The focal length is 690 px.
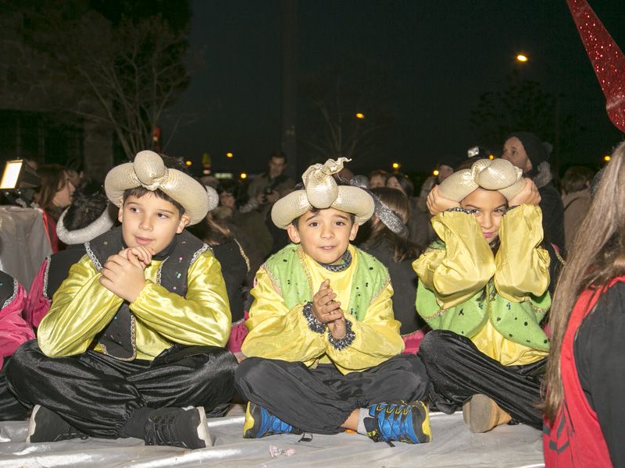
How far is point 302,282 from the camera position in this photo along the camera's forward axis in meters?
3.77

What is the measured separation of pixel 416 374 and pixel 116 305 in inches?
61.2

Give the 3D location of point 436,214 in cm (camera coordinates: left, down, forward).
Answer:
(-68, -11, 381)

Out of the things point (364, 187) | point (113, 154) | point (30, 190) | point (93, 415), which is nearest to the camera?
point (93, 415)

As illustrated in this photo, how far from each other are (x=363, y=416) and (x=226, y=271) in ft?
5.38

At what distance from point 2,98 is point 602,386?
15.9 m

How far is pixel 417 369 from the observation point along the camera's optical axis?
363 cm

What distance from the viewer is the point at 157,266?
12.3 feet

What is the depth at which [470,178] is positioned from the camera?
12.1 feet

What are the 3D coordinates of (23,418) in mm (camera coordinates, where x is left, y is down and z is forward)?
(1636, 1047, 3927)

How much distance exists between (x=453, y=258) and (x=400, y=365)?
0.65 metres

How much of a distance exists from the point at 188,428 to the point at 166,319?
0.53 m

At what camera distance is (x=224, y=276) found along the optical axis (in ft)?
15.5

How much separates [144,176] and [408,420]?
5.87ft

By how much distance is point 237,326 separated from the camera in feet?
15.7

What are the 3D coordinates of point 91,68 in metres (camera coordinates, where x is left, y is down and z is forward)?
(5.36, -4.03, 16.82)

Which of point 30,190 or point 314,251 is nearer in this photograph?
point 314,251

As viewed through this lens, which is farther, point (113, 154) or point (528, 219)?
point (113, 154)

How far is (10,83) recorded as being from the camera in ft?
50.6

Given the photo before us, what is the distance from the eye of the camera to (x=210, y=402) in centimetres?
363

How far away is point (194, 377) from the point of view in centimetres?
351

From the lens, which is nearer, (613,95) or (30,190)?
(613,95)

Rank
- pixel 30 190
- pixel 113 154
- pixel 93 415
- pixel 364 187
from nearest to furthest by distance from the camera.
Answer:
pixel 93 415 < pixel 364 187 < pixel 30 190 < pixel 113 154
